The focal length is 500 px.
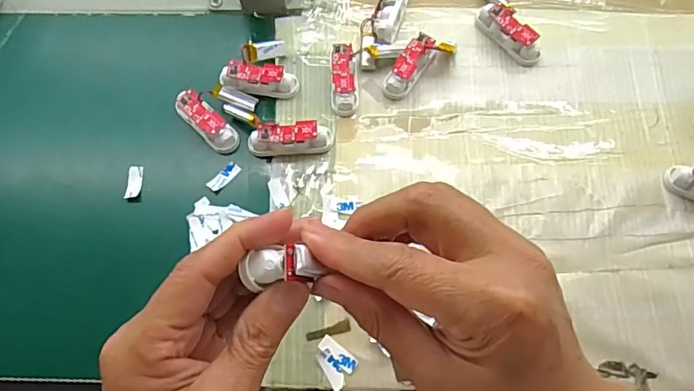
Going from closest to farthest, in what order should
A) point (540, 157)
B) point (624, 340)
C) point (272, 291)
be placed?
point (272, 291)
point (624, 340)
point (540, 157)

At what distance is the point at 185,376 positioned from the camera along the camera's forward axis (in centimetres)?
20.0

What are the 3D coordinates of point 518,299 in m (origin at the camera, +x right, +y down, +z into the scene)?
(0.058, 0.035, 0.173)

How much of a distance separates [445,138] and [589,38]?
6.04 inches

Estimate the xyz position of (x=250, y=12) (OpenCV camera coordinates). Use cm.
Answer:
(-8.4, -15.9, 43.1)

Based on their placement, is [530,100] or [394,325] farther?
[530,100]

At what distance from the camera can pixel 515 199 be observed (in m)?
0.366

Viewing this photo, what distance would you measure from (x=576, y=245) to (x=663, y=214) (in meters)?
0.069

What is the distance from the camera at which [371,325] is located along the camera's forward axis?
0.208 meters

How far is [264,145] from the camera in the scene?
14.78 inches

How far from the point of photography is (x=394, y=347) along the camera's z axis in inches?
8.04

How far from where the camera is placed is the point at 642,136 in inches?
15.02

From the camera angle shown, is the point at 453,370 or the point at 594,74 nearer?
the point at 453,370

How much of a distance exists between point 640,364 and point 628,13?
282mm

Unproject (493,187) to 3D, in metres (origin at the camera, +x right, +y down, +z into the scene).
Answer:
(0.107, -0.006, 0.369)

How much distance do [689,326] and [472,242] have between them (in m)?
0.233

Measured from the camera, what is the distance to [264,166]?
0.379 metres

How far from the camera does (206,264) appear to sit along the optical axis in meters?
0.201

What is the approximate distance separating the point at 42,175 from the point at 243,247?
0.255 m

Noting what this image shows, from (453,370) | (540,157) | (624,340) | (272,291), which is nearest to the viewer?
(453,370)

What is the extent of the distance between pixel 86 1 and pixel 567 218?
0.441 metres

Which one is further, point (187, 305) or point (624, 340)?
point (624, 340)

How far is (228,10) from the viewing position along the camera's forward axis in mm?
436
